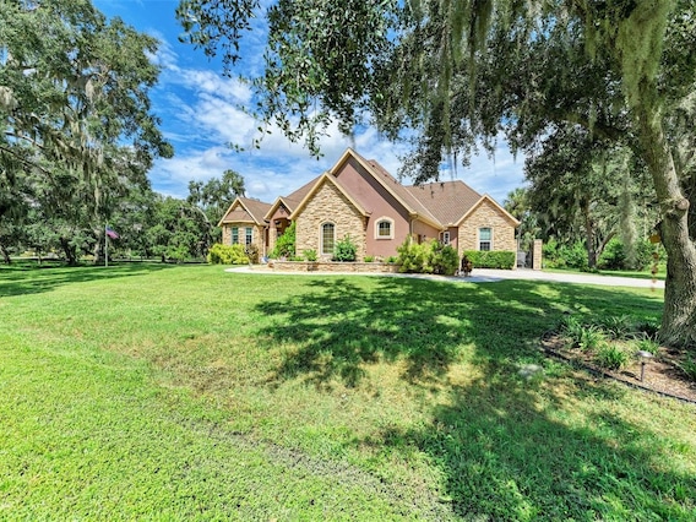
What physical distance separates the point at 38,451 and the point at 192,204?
1480 inches

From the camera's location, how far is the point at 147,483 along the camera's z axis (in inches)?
91.9

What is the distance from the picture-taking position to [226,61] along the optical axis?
167 inches

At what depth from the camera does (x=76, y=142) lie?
42.6ft

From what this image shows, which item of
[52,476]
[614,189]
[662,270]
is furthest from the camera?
[662,270]

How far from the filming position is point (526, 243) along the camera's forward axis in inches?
1234

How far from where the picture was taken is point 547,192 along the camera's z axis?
831 centimetres

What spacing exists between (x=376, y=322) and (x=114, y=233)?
81.8 ft

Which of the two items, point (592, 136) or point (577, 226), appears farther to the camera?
point (577, 226)

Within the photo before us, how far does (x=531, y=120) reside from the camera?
602cm

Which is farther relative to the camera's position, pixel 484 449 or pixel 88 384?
pixel 88 384

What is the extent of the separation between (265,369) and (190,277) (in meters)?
9.71

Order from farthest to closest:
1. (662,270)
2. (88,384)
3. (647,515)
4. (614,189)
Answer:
(662,270) > (614,189) > (88,384) > (647,515)

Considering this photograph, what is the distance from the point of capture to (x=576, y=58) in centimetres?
481

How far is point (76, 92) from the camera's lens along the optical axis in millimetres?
13392

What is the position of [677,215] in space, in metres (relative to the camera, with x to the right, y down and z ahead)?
(4.58, -0.64, 4.36)

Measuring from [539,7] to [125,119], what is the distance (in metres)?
18.8

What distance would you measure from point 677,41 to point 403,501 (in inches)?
264

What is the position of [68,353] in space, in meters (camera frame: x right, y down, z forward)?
(-3.97, 1.32, 4.74)

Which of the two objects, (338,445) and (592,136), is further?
(592,136)

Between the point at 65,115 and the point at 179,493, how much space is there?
15530 mm

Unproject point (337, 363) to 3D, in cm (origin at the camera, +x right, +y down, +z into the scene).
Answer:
(-13, 141, 446)

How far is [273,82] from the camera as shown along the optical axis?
3062 millimetres
